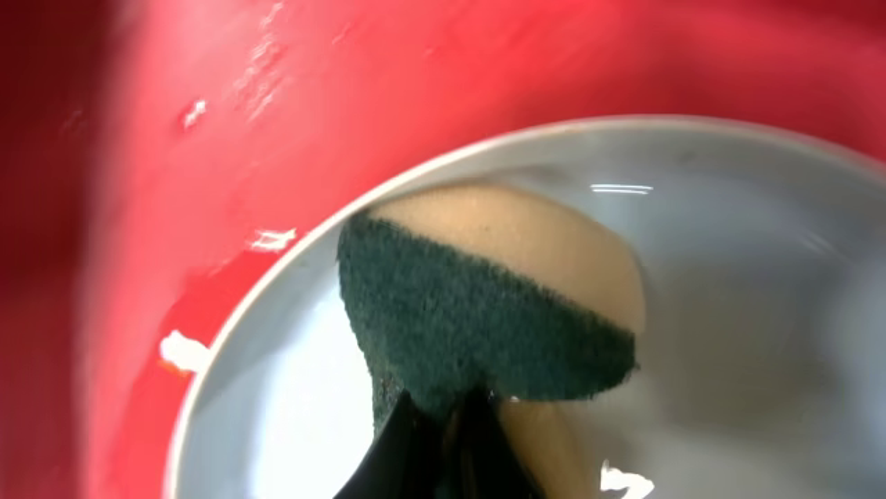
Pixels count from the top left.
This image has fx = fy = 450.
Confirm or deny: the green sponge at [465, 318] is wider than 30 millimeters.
yes
